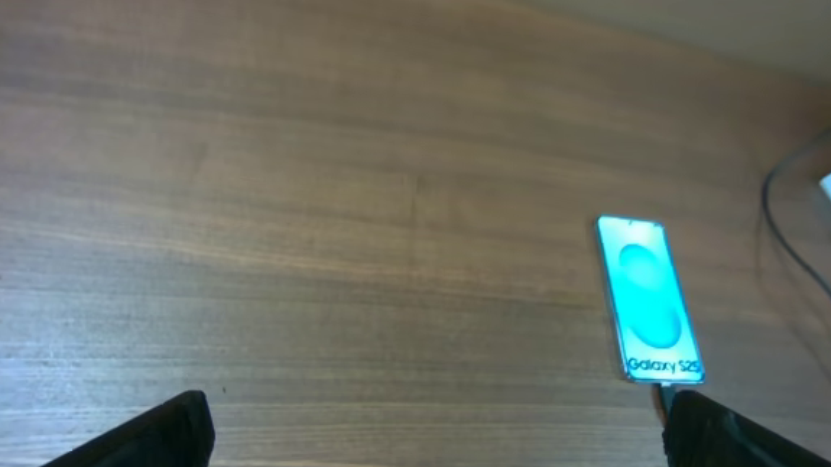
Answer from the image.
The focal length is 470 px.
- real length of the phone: 14 centimetres
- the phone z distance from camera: 37 centimetres
